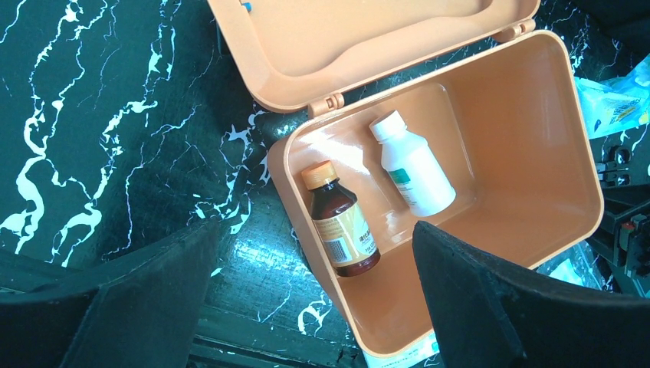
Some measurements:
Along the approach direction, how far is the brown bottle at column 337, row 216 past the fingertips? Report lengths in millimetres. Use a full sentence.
The along-axis distance from the fingertips to the brown bottle at column 337, row 216 works out to 75 millimetres.
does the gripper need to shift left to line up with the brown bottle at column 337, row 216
no
